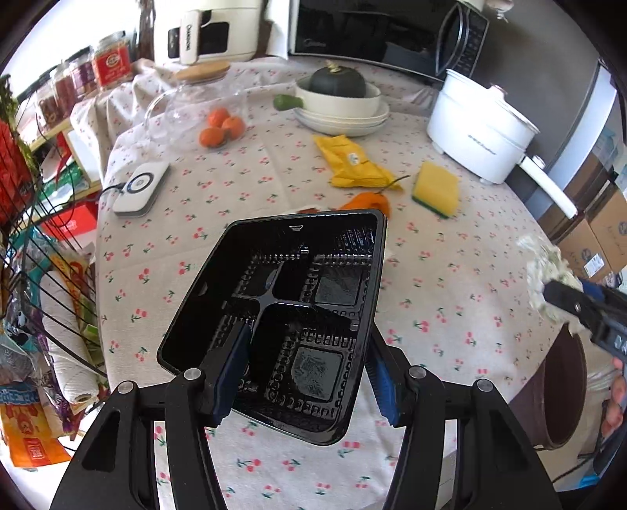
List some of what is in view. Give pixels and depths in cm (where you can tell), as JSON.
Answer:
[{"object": "brown bin", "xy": [564, 388]}, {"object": "wire rack", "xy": [35, 255]}, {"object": "black plastic food tray", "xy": [282, 314], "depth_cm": 12.3}]

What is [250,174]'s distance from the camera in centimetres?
29.4

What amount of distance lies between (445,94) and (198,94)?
0.453 metres

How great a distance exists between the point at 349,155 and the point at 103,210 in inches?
14.41

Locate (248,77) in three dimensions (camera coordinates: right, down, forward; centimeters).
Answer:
(-11.3, -36.5, 35.7)

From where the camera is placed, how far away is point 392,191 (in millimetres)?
305

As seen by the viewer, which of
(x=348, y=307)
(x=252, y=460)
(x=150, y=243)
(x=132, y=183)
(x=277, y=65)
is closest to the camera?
(x=348, y=307)

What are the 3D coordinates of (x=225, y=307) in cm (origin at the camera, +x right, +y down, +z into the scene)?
(-5.0, 2.6, 14.1)

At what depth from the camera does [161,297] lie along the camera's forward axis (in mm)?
195

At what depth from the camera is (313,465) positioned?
13.8 cm

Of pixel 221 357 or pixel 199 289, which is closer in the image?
pixel 221 357

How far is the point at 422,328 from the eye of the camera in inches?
8.25

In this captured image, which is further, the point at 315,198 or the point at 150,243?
the point at 315,198

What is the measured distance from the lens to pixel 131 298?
189 mm

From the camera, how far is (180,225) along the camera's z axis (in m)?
0.239

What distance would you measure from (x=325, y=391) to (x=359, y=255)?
0.074 metres

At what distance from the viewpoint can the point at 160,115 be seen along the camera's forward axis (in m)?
0.339

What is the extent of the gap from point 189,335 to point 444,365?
0.220m
